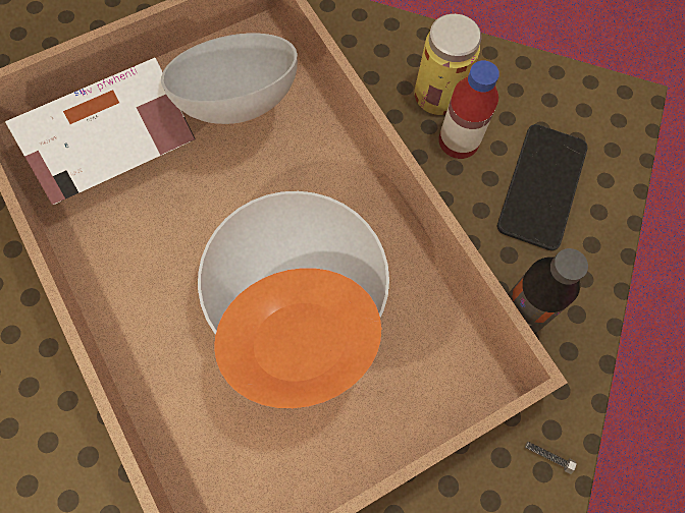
[request] depth from camera for the bolt at pixel <552, 457>
Answer in centimeters. Leave out the unit.
[reply] 71
[request] Looking at this photo, what's the depth of the plate at pixel <298, 338>? Answer in centimeters. Leave out the unit.
[reply] 69
[request] What is the direct line distance between the bolt at pixel <552, 457> and the box at pixel <100, 131>? Answer in centimeters. Leave out the unit.
[reply] 58
[request] Camera distance of the bowl at pixel <231, 77>? Answer in centimeters. Leave out the unit.
[reply] 80
